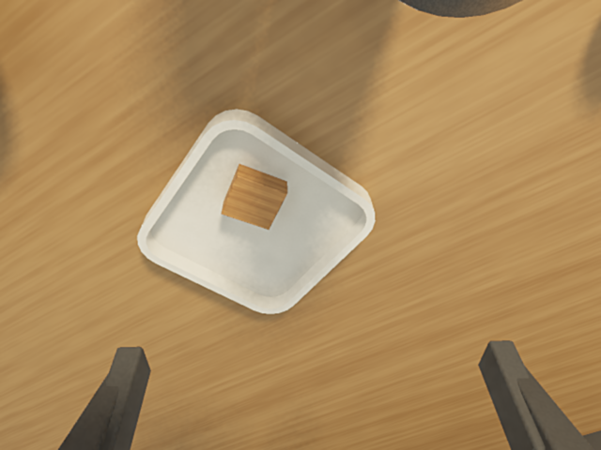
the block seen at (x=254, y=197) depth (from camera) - 0.249 m.
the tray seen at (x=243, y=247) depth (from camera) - 0.290 m.
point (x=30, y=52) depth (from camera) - 0.216 m.
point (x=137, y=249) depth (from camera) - 0.292 m.
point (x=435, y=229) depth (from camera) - 0.289 m.
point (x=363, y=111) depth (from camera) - 0.239 m.
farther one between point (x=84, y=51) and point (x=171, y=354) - Point (x=171, y=354).
